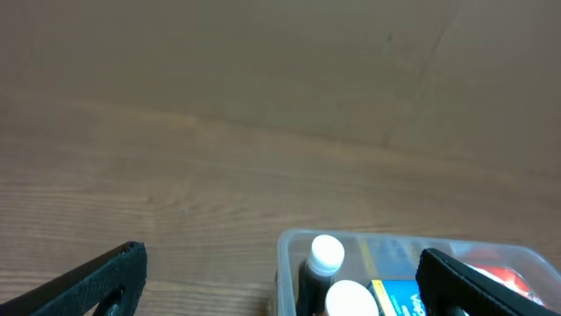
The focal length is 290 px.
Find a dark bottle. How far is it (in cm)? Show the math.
Location: (318, 269)
Endpoints: (299, 270), (332, 283)
Apparent span = sqrt((332 - 299)^2 + (283 - 270)^2) = 35 px
Actual span: about 3.2 cm
Depth = focal length * actual span / apparent span = 290 * 3.2 / 35 = 26.5 cm
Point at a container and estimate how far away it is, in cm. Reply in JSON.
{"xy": [382, 254], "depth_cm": 31.1}
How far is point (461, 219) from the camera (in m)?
0.52
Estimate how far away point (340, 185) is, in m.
0.52
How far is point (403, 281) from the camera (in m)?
0.34
